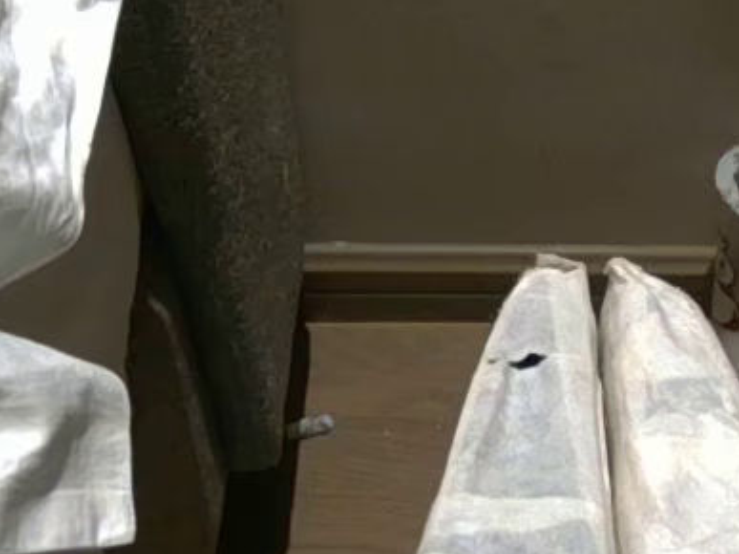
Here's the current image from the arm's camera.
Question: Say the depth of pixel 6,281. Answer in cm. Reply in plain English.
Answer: The camera is separated from pixel 6,281 by 36.6 cm.

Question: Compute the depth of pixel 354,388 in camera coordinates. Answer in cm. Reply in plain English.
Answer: The camera is separated from pixel 354,388 by 100.8 cm.

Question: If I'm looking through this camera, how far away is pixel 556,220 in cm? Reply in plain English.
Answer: The distance between the lens and pixel 556,220 is 99.0 cm.

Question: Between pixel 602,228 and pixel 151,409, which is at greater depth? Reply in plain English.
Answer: Checking pixel 602,228 against pixel 151,409, the farther from the camera turns out to be pixel 602,228.

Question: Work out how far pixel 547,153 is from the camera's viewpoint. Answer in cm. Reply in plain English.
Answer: Seen from the camera, pixel 547,153 lies at a depth of 93.7 cm.

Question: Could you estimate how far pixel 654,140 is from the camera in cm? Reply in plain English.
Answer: The image puts pixel 654,140 at a depth of 91.8 cm.

